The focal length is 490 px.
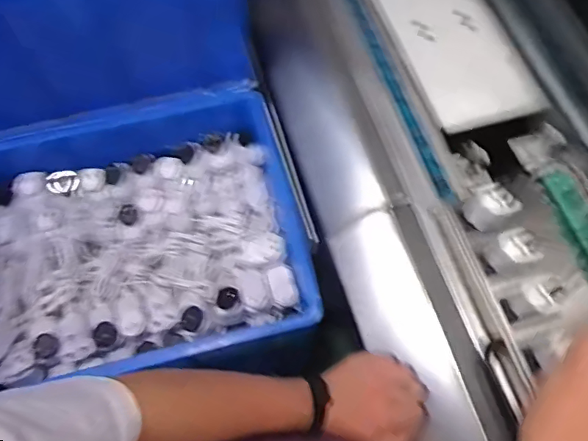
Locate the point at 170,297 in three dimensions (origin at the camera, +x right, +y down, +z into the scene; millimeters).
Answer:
(-194, 120, 768)

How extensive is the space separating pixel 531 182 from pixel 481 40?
0.30 m

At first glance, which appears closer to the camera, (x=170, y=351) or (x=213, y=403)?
(x=213, y=403)

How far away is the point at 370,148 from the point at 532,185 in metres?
0.23

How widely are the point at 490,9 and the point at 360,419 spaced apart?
711 millimetres

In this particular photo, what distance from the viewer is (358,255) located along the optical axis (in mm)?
730

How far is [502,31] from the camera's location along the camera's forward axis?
0.85m

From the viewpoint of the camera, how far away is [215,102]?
86.0 centimetres

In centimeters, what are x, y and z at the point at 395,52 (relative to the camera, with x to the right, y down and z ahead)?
(16.5, -27.5, 81.6)

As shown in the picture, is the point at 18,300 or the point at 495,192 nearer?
the point at 495,192

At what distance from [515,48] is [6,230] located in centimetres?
88.8

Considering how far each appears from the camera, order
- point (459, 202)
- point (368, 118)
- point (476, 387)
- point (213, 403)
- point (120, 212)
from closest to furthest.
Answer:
point (213, 403) < point (476, 387) < point (459, 202) < point (368, 118) < point (120, 212)

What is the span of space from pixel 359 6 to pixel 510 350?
586 millimetres

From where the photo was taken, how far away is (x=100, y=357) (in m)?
0.73

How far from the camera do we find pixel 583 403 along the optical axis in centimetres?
45.2

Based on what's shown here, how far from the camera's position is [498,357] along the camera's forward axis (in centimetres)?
57.8

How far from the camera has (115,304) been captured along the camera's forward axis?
764mm

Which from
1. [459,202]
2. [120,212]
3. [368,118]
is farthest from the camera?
[120,212]

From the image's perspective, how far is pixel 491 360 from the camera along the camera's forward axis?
577 millimetres

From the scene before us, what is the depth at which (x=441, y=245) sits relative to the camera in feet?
2.10

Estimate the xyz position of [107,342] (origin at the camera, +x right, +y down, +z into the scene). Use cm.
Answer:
(-28.0, 18.3, 73.4)

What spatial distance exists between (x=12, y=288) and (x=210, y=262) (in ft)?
1.08
